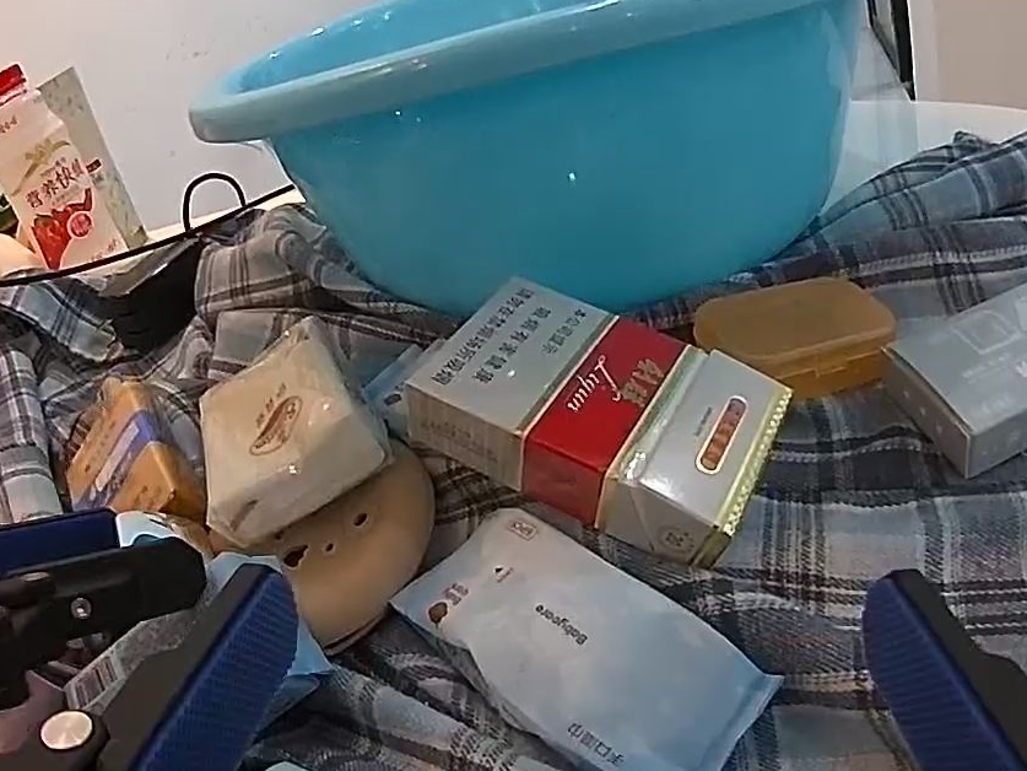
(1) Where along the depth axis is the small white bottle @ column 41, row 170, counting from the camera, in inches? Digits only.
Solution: 16.5
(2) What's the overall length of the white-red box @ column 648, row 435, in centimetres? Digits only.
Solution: 9.0
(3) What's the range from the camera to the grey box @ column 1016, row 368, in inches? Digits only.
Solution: 7.3
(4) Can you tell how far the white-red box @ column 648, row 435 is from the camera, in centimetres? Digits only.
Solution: 18.2
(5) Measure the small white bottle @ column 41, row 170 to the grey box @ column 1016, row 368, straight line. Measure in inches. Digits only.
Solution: 22.3
